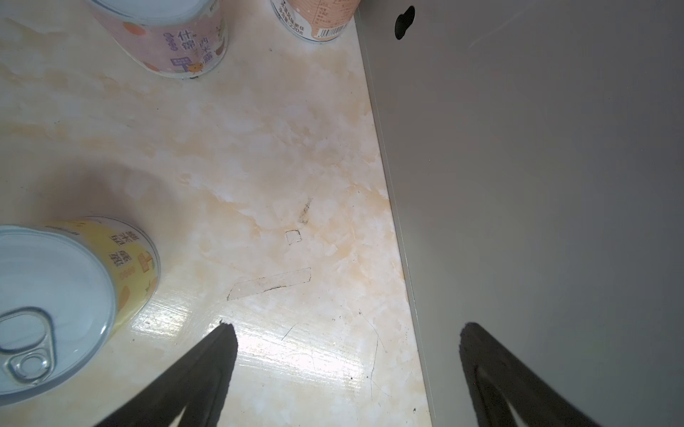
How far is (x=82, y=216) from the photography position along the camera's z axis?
0.159 meters

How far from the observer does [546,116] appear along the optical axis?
0.352 ft

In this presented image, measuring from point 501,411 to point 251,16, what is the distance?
0.888 ft

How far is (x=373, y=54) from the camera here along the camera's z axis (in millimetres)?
214

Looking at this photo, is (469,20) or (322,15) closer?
(469,20)

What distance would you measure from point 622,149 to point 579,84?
28 mm

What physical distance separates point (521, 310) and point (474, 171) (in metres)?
0.081

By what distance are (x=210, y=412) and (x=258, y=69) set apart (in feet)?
0.686

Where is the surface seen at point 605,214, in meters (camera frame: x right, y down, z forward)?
(0.105, 0.004, 0.096)

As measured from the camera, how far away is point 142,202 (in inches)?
6.73

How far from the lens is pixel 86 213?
160 mm

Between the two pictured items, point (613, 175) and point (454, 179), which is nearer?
point (613, 175)

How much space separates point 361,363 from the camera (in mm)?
236

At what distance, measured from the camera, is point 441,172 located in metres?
0.171

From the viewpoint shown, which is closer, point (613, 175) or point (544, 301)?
point (613, 175)

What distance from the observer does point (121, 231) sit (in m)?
0.151

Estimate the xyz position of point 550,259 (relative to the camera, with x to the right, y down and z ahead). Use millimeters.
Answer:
(102, 26, 119)

